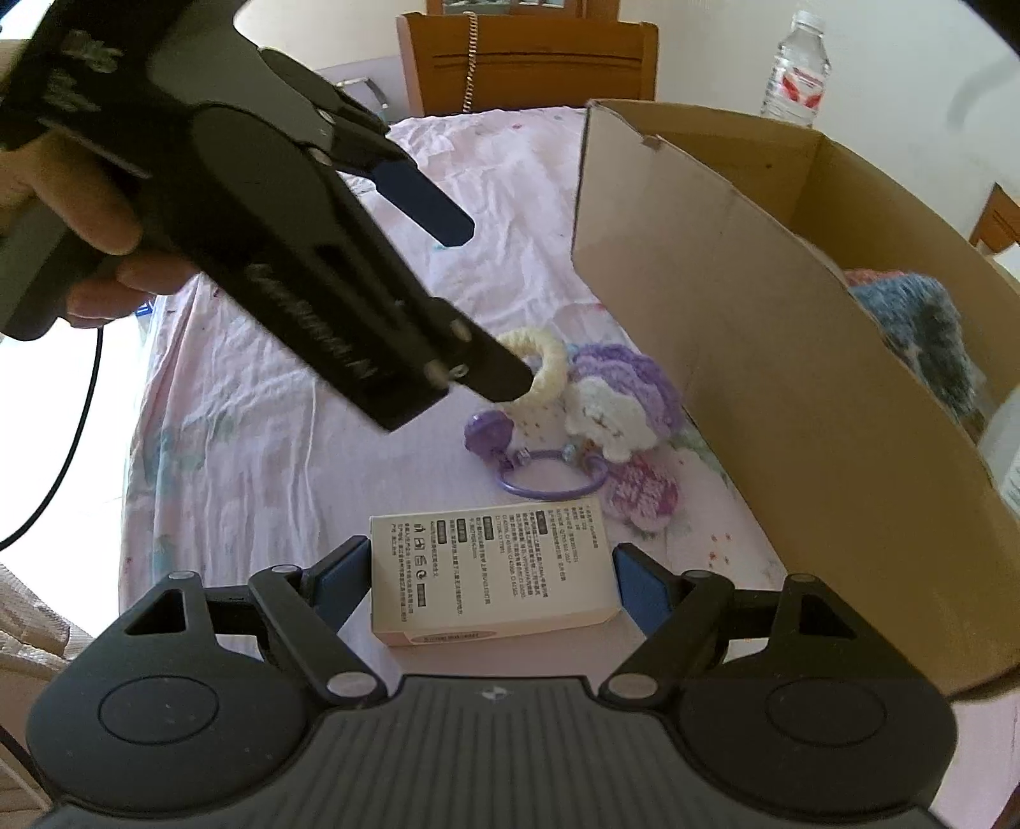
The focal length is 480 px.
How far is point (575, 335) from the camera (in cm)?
23.8
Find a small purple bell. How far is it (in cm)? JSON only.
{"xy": [487, 434], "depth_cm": 18.7}
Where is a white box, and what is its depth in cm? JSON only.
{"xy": [491, 567], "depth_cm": 13.0}
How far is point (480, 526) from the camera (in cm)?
13.7
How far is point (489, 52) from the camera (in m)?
0.482
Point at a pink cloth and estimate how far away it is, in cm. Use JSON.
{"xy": [254, 446], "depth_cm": 19.6}
